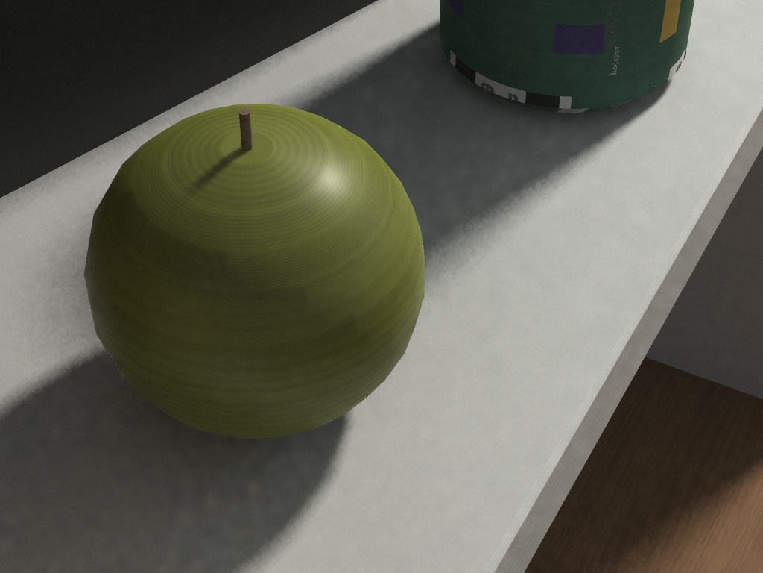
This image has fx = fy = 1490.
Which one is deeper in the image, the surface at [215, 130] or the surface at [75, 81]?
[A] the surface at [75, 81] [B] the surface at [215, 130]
[A]
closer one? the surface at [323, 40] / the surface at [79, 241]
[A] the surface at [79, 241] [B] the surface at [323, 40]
[A]
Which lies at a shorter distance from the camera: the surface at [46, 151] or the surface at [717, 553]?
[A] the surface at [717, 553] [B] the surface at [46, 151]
[B]
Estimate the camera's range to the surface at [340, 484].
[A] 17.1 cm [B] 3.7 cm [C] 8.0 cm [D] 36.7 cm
[D]
